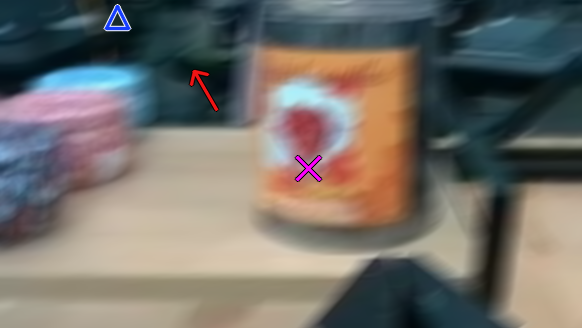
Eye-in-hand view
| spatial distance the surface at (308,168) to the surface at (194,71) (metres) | 2.8 |
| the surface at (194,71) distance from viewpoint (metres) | 3.0 |
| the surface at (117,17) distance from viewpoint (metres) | 3.4 |
